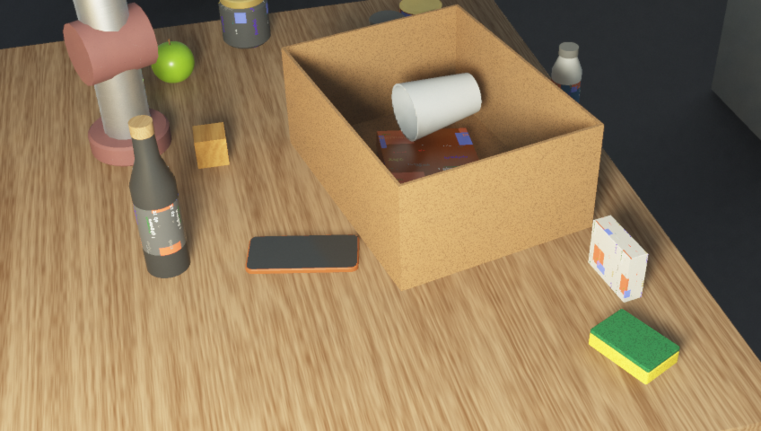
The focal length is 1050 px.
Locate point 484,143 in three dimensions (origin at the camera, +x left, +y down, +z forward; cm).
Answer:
(-16.3, -11.4, 164.9)

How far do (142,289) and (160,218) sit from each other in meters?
0.11

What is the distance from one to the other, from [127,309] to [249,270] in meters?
0.17

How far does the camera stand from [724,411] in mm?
1202

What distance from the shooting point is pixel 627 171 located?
3.18m

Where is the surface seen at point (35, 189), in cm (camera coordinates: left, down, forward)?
(52.3, -3.9, 158.9)

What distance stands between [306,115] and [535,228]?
380 mm

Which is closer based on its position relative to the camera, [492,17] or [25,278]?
[25,278]

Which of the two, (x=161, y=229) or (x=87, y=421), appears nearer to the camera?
(x=87, y=421)

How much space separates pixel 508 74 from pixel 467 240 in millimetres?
315

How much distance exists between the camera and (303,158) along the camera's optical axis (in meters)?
1.63

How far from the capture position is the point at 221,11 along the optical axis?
189.3 cm

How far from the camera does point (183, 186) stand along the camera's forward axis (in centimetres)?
158.5

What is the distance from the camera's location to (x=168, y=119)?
5.698ft

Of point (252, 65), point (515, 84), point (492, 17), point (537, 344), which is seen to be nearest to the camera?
point (537, 344)

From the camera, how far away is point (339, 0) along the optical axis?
416.5 cm

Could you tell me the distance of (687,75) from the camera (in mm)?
3622
